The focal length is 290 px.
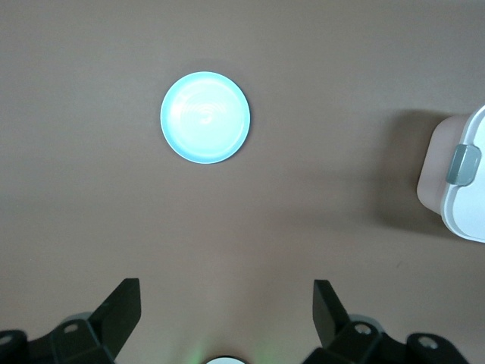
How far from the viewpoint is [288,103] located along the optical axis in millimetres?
610

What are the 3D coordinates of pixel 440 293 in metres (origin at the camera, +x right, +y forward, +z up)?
(0.453, 0.674, -0.251)

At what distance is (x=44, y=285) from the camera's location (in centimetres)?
70.1

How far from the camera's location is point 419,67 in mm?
589

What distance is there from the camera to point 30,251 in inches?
27.05

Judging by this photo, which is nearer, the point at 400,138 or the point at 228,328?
the point at 400,138

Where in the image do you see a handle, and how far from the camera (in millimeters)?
(463, 182), 470 millimeters

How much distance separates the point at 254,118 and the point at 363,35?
271 millimetres

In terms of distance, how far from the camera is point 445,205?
48.5 cm

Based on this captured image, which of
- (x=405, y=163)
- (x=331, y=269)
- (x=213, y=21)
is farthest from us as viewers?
(x=331, y=269)

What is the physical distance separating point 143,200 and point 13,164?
0.30m

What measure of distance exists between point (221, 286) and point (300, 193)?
0.29 metres

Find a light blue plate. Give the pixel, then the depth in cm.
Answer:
(205, 117), 61.1 cm

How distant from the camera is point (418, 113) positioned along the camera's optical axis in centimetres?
60.5

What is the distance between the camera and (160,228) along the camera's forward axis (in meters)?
0.67

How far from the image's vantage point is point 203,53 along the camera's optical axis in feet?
1.96

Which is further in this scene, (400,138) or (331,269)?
(331,269)

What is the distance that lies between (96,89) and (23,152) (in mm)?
222

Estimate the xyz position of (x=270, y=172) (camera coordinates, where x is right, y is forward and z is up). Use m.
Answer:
(0.055, 0.637, 0.028)
